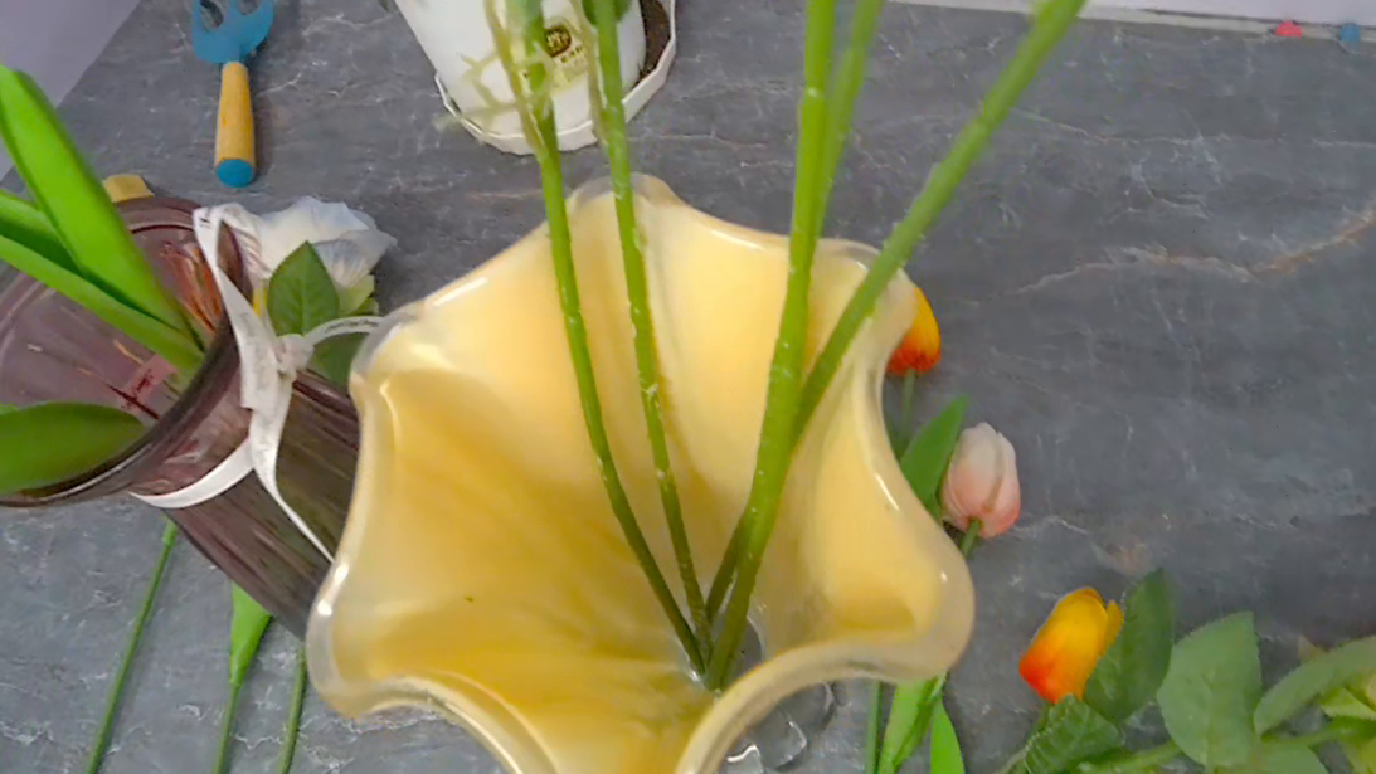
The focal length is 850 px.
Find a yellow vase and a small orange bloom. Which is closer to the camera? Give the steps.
Yellow vase: at (485, 612), depth ≈ 21.7 cm
Small orange bloom: at (1080, 627), depth ≈ 32.5 cm
Comparison: 21.7 < 32.5
Closer to the camera: yellow vase
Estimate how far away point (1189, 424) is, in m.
0.387
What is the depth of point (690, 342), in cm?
23.2
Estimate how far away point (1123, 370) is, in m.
0.404
